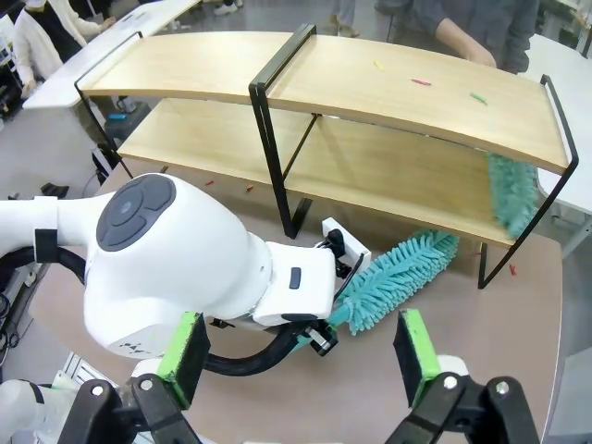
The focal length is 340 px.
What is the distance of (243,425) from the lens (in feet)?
1.626

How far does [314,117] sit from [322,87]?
0.246 m

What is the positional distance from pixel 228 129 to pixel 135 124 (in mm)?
1453

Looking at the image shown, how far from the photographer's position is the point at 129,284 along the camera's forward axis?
0.710 ft

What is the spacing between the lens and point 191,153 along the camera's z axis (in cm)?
62.7

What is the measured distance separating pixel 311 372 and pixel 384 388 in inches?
5.08

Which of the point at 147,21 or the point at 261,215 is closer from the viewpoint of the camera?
the point at 261,215

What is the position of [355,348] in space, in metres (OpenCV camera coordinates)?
(0.103, 0.211, 0.551)

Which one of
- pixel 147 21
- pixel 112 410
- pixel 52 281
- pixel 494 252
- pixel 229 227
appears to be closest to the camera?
pixel 112 410

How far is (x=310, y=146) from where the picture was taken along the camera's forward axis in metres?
0.597

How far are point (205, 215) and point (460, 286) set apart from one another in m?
0.530

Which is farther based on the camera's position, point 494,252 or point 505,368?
point 494,252

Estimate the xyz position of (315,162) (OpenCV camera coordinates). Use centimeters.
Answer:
(3.4, -11.3, 57.5)

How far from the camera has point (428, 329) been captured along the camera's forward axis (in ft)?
1.798

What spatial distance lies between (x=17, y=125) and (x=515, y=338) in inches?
183.64

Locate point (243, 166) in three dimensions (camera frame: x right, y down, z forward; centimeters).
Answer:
(-9.5, -10.9, 59.1)

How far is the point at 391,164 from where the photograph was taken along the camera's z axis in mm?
555

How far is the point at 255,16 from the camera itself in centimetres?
333.0

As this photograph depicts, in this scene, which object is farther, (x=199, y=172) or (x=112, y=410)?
(x=199, y=172)

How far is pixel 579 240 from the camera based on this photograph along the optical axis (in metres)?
0.788

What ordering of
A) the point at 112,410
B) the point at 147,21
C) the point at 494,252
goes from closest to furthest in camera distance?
the point at 112,410
the point at 494,252
the point at 147,21

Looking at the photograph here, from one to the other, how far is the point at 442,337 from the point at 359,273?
21.0 cm

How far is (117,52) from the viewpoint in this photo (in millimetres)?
567
